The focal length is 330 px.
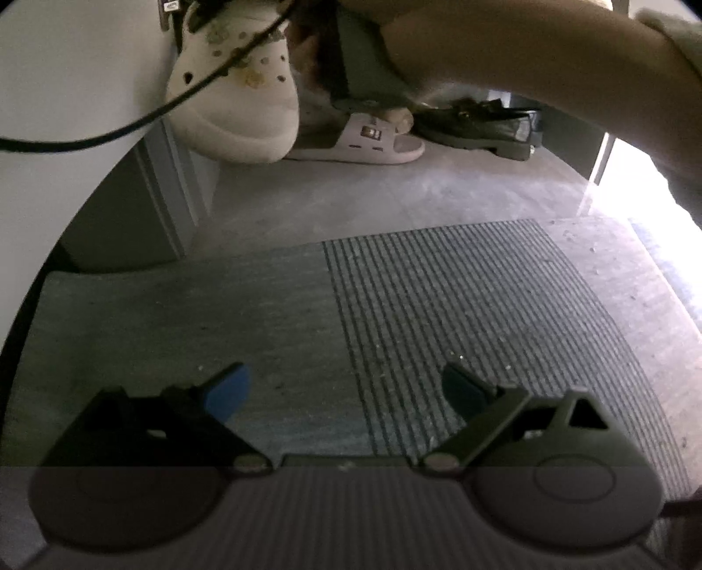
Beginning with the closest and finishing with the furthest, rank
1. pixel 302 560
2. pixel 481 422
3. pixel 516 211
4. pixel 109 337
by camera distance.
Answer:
pixel 302 560 < pixel 481 422 < pixel 109 337 < pixel 516 211

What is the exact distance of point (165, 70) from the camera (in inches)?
9.65

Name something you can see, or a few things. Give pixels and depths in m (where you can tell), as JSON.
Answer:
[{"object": "pale slide sandal", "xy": [364, 140], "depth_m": 0.526}, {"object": "grey doormat", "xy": [439, 307], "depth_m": 0.307}, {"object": "black loafer", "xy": [478, 127], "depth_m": 0.587}, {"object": "white charm clog", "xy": [233, 97]}, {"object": "black cable", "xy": [132, 127]}]

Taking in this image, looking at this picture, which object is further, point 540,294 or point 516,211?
point 516,211

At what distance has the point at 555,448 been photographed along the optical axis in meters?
0.058

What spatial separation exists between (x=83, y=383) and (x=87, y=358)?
0.032 m

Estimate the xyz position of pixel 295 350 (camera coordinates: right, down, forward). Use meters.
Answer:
(-0.044, 0.049, 0.274)

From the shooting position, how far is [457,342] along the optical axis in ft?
0.914

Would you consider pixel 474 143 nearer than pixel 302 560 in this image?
No

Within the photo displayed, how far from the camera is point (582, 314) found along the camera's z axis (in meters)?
0.298

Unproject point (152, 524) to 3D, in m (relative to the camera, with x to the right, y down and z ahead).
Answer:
(-0.034, 0.040, 0.038)

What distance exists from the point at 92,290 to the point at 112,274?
3.6 centimetres

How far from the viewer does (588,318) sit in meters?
0.294

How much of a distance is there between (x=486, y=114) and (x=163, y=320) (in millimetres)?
721

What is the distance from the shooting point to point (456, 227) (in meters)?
0.405

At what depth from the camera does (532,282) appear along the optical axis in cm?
33.4

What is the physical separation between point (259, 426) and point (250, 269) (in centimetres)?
18.4

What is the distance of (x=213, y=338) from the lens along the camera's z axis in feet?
0.918
